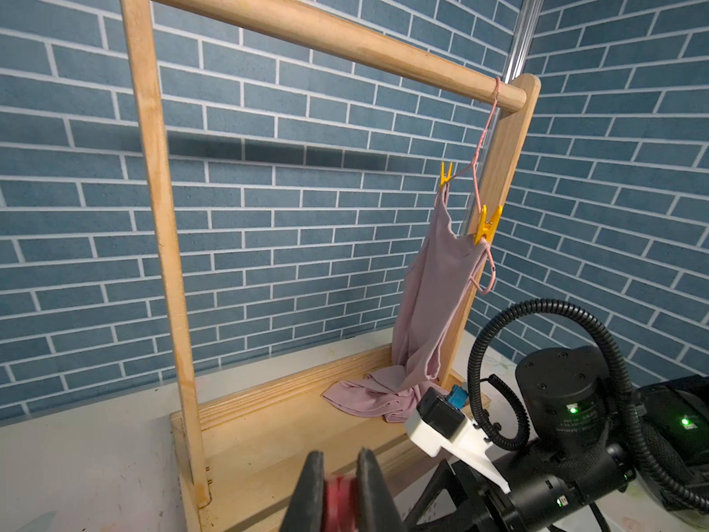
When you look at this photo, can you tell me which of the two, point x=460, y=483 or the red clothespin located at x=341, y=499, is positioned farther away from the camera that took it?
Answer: point x=460, y=483
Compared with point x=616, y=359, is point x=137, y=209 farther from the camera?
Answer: yes
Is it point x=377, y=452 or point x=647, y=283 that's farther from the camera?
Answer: point x=647, y=283
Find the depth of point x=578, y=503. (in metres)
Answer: approx. 0.24 m
